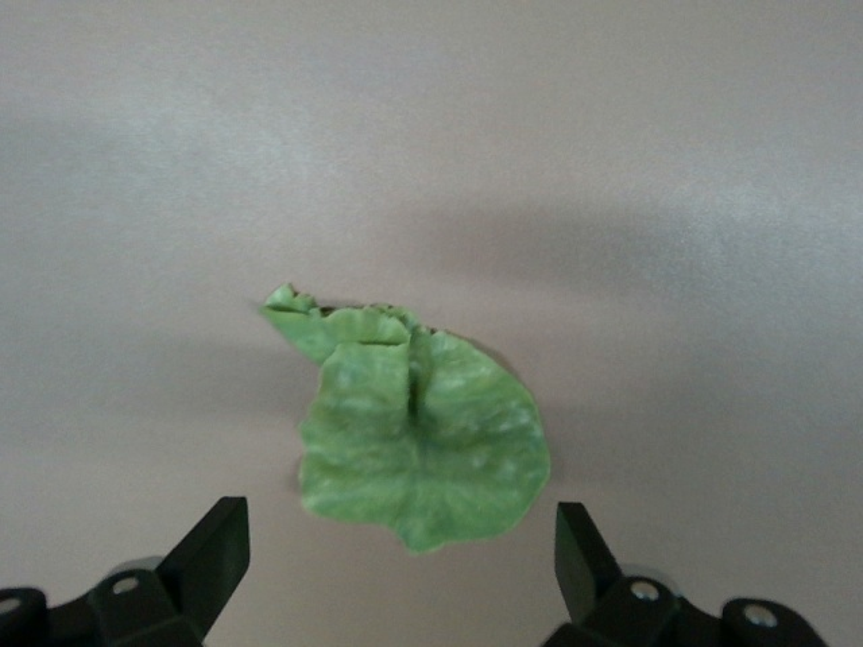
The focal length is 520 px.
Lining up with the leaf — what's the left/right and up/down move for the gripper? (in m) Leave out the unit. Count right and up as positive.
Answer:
0.002, 0.011
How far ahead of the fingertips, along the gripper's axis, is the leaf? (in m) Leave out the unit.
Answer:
0.069
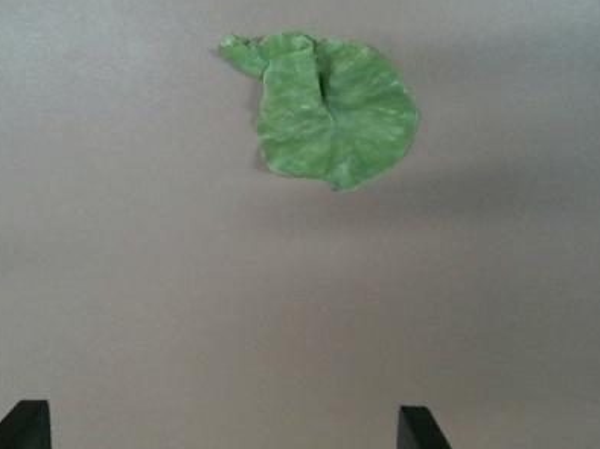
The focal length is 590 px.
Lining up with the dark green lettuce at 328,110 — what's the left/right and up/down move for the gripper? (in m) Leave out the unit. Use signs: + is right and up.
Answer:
0.056, 0.111
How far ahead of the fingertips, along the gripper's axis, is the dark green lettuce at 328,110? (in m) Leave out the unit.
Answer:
0.263
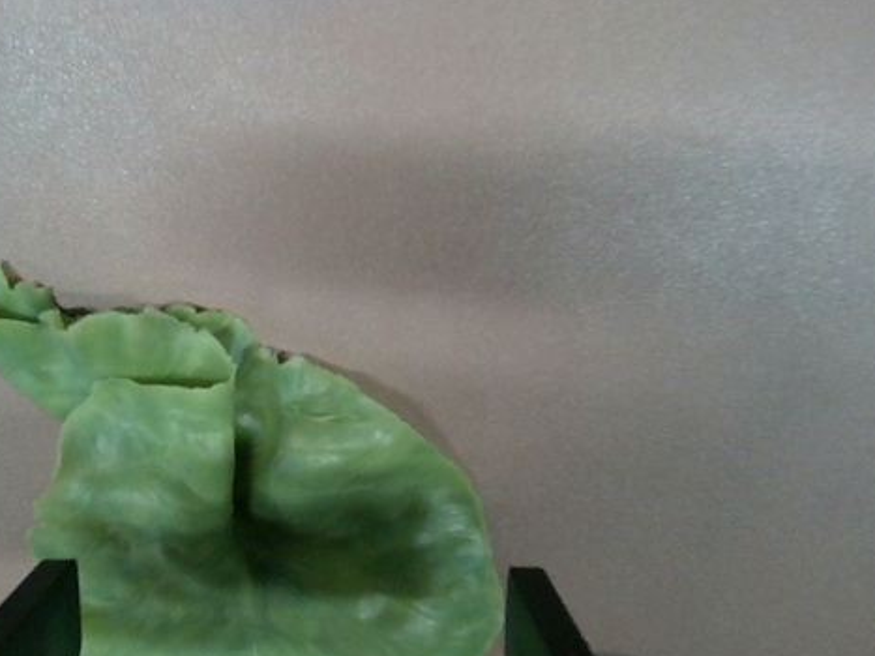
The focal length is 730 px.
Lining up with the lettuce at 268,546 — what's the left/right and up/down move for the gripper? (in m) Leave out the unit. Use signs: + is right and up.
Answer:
-0.006, 0.010
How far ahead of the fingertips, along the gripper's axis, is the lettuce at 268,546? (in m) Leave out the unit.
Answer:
0.006
